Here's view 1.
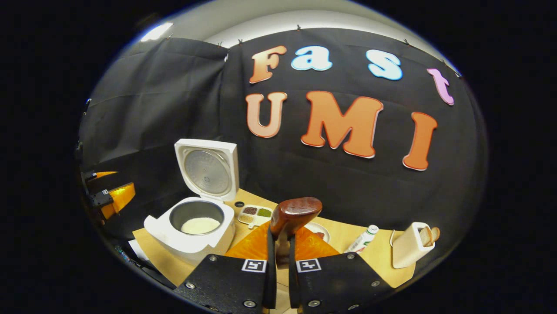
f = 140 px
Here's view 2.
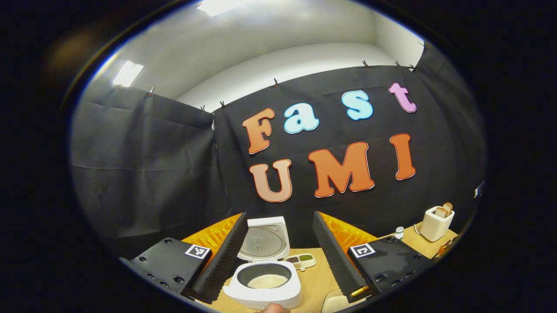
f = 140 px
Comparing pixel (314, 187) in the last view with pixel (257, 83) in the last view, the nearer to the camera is pixel (314, 187) in the last view.
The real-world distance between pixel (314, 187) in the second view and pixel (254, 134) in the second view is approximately 0.595 meters.
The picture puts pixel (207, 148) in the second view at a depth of 1.057 meters.
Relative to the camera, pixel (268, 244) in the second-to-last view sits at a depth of 0.090 meters.
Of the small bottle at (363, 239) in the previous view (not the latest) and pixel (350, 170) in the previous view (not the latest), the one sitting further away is pixel (350, 170) in the previous view (not the latest).
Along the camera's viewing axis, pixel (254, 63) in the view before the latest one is 0.715 meters out.
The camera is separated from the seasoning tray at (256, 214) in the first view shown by 0.647 meters.
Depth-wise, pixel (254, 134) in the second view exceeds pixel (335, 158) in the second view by 0.262 meters.
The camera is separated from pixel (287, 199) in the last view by 0.851 meters.
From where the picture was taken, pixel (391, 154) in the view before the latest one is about 0.489 meters away.
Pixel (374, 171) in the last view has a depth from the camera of 0.634 meters.
